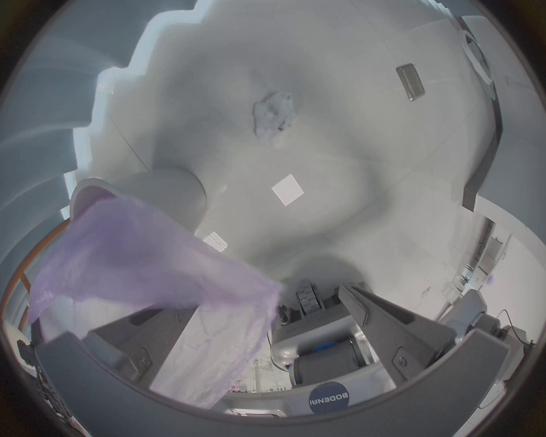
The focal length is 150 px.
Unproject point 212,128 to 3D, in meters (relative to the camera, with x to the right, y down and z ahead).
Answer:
(-0.144, -0.216, 0.300)

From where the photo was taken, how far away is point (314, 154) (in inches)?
13.77

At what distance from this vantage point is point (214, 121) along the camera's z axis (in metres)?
0.293

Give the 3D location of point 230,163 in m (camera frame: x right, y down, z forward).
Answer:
(-0.106, -0.138, 0.342)

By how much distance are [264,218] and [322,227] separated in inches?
7.24

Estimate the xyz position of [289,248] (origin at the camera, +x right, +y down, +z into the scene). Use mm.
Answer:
(50, 92, 468)

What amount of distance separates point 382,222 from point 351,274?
252mm

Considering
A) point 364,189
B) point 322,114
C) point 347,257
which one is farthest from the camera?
point 347,257

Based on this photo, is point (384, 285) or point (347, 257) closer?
point (347, 257)

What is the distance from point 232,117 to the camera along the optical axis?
29.4cm

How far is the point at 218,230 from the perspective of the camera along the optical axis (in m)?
0.418

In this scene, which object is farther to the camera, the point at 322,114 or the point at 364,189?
the point at 364,189

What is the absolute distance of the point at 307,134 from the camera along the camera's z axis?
12.84 inches

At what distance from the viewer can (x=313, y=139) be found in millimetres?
333

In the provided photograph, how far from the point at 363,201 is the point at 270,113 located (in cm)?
36.4

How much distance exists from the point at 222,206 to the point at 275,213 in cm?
14.9

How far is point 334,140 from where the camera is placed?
33.7 centimetres

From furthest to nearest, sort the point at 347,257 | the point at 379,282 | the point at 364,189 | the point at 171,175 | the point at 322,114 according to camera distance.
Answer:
the point at 379,282, the point at 347,257, the point at 364,189, the point at 322,114, the point at 171,175

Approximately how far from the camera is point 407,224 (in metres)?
0.481

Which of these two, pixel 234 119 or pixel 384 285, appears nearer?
pixel 234 119

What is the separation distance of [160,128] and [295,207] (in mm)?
418

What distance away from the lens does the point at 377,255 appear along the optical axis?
1.728 feet

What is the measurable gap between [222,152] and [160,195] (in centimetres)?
19.2
